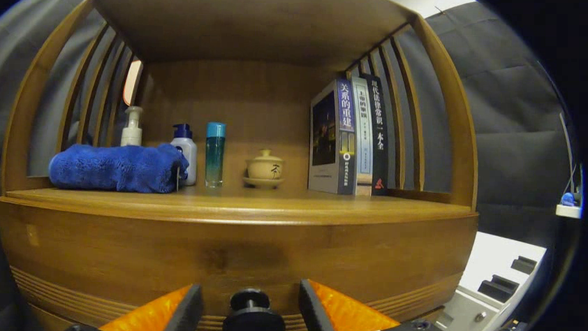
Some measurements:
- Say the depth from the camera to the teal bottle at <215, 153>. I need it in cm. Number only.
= 44.2
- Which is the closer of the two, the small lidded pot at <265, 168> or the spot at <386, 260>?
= spot at <386, 260>
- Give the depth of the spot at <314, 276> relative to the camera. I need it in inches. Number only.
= 6.4
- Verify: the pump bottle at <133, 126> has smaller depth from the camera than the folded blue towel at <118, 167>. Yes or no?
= no
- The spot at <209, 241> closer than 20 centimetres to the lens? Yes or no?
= yes
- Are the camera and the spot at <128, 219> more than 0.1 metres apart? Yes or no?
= yes
